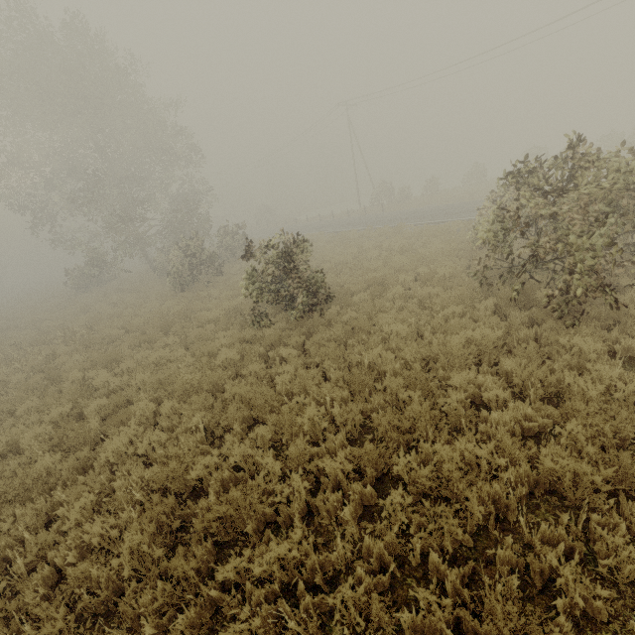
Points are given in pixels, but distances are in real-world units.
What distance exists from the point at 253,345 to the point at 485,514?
6.57m

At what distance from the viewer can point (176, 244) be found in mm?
19219

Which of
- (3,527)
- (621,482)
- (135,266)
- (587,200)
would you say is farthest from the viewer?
(135,266)

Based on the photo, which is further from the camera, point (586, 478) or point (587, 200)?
point (587, 200)

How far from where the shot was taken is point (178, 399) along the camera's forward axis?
679 cm

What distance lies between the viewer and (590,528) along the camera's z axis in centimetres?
330

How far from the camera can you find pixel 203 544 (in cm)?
386

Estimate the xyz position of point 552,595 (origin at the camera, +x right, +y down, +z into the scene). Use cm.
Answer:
(222, 263, 300)

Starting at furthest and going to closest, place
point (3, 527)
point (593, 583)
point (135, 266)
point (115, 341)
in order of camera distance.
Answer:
point (135, 266), point (115, 341), point (3, 527), point (593, 583)

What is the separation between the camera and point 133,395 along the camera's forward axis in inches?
319

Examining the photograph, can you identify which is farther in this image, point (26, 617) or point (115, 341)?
point (115, 341)

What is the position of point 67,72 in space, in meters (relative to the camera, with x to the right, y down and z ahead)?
(-16.93, -16.60, 21.55)

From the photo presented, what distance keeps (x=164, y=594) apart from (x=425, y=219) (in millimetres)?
22726

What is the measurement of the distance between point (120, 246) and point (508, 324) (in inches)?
1036

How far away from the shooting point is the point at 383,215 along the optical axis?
28609 mm

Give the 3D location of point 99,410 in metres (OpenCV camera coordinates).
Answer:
(-5.17, 2.20, 7.54)

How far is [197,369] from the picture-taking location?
831 cm

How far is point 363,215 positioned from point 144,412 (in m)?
30.3

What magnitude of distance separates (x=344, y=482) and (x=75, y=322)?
19122 millimetres

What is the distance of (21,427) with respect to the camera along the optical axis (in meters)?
7.31

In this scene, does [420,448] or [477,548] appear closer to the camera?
[477,548]

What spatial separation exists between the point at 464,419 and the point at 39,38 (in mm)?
31671

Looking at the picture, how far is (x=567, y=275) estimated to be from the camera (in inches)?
252
